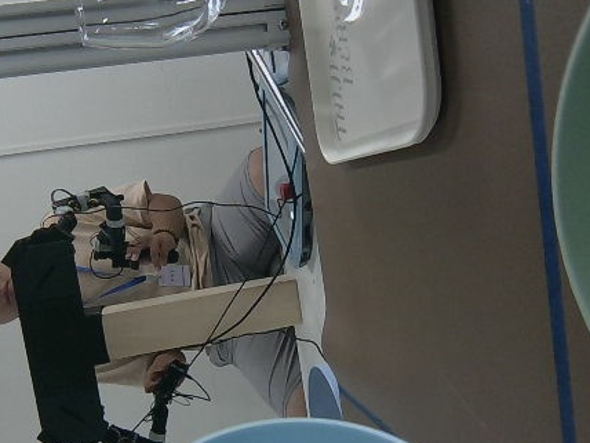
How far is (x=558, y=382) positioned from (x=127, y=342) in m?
1.032

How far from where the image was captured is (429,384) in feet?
1.481

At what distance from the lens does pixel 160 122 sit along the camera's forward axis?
8.237ft

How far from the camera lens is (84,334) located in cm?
119.6

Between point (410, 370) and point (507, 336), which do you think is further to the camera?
point (410, 370)

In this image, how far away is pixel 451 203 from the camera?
382 mm

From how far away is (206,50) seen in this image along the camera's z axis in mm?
638

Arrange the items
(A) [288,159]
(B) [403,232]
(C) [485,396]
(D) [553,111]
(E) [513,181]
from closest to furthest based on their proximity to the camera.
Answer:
(D) [553,111] → (E) [513,181] → (C) [485,396] → (B) [403,232] → (A) [288,159]

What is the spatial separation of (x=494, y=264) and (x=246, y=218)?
3.902ft

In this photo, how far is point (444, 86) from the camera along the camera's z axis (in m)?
0.372

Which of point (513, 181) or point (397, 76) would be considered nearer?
point (513, 181)

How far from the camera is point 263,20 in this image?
63.8 centimetres

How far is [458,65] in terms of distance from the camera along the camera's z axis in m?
0.354

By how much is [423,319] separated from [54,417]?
96.7 cm

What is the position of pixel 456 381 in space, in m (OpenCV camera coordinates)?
(0.103, 0.102, 0.410)

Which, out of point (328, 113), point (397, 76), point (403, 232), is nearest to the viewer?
point (397, 76)

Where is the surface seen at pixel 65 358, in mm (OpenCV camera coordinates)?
(-438, 260, 1186)

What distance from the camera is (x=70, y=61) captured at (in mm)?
604

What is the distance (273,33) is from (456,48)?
12.65 inches

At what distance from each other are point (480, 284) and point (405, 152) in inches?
4.38

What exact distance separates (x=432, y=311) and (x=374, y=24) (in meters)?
0.197

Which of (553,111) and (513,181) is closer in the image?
(553,111)

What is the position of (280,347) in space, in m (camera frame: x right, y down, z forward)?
(-0.034, 0.300, 1.520)
